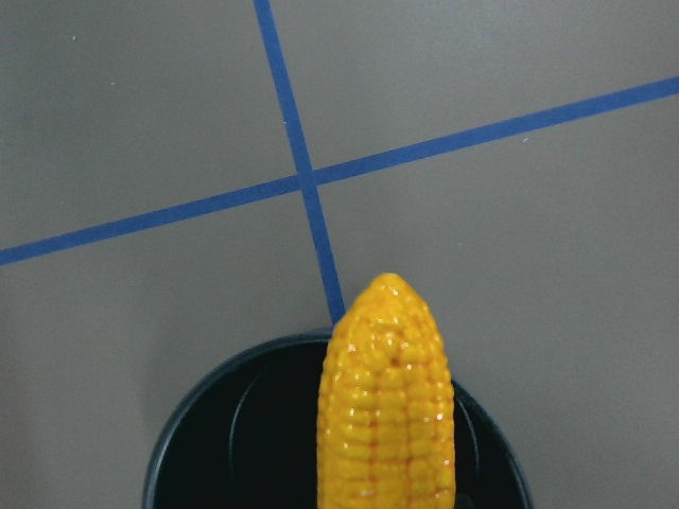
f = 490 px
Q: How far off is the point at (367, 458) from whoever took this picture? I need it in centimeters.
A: About 13.9 cm
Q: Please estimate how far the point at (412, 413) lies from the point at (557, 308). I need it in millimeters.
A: About 182 mm
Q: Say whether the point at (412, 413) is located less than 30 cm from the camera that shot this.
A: Yes
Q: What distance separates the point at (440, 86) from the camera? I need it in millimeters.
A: About 300 mm
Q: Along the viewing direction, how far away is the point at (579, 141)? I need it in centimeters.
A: About 28.9 cm
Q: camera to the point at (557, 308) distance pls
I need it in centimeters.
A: About 28.8 cm
